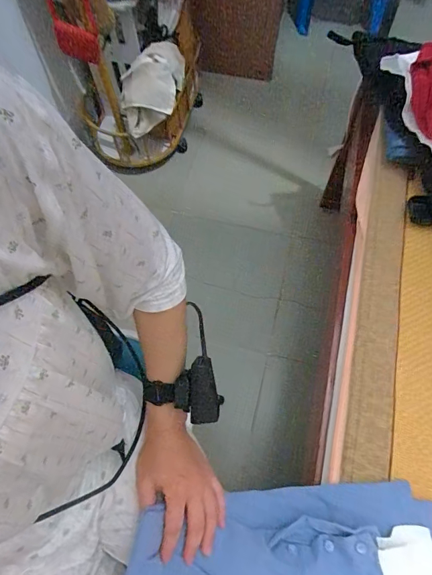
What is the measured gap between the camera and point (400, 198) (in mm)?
683

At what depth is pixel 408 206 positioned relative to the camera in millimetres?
671

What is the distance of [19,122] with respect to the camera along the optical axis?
0.184 meters

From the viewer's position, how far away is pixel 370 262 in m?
0.619

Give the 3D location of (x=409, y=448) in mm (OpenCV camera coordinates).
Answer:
(255, 213, 497)

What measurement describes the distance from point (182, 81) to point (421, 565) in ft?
3.954

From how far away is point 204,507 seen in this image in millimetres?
418

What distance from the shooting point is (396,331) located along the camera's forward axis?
570 mm

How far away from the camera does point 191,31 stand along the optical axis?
1.239 meters

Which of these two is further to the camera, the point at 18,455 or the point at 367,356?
the point at 367,356

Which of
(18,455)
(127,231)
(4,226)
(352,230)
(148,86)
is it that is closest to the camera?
(4,226)

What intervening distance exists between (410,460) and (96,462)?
1.291 feet

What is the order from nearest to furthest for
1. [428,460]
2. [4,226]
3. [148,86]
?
[4,226], [428,460], [148,86]

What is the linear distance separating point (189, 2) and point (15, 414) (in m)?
1.320

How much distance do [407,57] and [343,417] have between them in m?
0.685

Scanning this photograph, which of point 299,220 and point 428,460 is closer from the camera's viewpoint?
point 428,460

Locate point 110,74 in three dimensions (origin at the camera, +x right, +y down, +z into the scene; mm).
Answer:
(-322, -649, 1149)

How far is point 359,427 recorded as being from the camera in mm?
512

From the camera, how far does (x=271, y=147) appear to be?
1326 mm

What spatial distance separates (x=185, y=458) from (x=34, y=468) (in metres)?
0.199

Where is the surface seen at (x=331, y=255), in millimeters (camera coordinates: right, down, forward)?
(350, -97, 1148)

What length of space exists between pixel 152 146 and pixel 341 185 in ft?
2.075

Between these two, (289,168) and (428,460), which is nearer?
(428,460)
